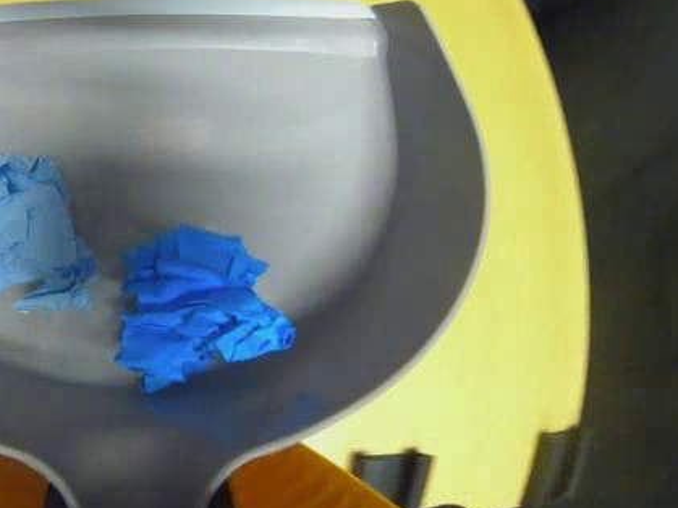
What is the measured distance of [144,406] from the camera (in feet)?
0.425

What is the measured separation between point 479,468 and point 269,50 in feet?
1.306

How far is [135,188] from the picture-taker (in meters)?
0.150

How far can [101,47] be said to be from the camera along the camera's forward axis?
0.472 ft

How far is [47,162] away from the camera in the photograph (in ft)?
0.458

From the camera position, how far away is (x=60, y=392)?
126 mm

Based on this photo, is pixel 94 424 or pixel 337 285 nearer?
pixel 94 424

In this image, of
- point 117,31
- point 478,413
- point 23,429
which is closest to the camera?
point 23,429

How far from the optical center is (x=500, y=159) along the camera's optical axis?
1.565 ft

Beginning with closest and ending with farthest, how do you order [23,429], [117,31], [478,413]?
1. [23,429]
2. [117,31]
3. [478,413]

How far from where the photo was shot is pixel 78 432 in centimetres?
11.1

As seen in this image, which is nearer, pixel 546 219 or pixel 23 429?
pixel 23 429

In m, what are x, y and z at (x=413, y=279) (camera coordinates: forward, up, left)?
(0.149, -0.008, -0.022)

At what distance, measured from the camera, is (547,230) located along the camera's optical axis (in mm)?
480

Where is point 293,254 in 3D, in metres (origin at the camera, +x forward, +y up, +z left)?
(0.164, 0.000, 0.014)

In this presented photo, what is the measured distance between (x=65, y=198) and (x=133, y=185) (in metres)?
0.022

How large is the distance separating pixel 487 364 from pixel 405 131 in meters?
0.309

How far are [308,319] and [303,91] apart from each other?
85 mm

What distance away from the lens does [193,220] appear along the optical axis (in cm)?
15.6

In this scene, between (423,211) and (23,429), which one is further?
(423,211)

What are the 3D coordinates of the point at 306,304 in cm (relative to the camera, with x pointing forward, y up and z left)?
(16.1, -1.8, 0.9)

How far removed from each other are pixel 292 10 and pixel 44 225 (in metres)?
0.117

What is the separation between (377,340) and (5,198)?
0.393 feet
